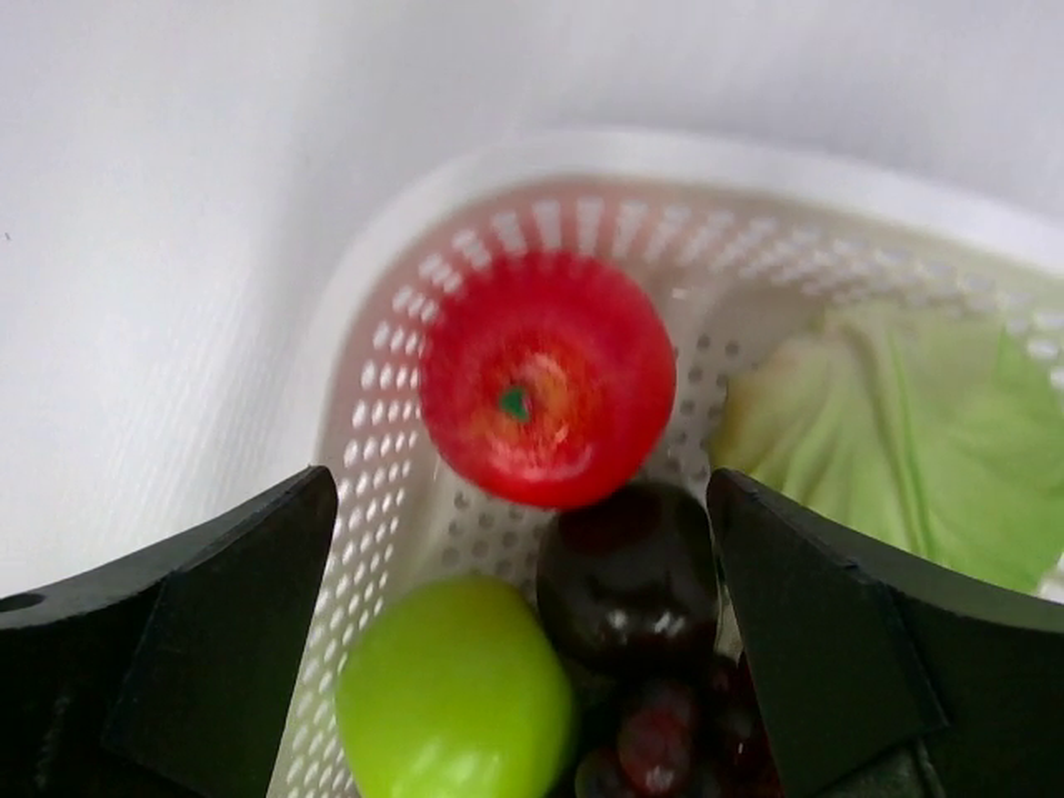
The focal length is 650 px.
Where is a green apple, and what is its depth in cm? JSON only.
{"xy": [456, 705], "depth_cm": 18.4}
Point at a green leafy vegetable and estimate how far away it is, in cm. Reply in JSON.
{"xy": [910, 424], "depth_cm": 15.9}
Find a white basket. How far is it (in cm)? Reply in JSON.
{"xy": [743, 236], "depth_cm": 18.1}
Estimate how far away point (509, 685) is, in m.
0.188
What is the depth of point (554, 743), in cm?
19.0
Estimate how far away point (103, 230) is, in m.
0.244
